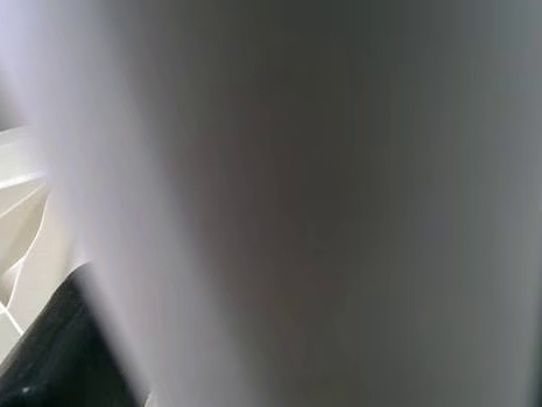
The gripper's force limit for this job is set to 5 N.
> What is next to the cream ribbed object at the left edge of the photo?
A shiny black object is next to it, in the lower left corner.
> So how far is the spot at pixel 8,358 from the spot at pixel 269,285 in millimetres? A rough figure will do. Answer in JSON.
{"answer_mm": 41}
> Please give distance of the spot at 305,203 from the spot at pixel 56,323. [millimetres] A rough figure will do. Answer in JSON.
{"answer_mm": 42}
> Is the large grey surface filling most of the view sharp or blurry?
It is blurry.
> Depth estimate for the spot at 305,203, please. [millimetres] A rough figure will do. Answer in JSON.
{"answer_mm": 50}
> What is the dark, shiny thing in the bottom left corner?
It can't be identified for certain, but it is a smooth, glossy black object with a slanted edge, possibly part of the gripper.
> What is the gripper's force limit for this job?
5 N
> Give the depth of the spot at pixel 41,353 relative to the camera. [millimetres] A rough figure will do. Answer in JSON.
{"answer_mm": 62}
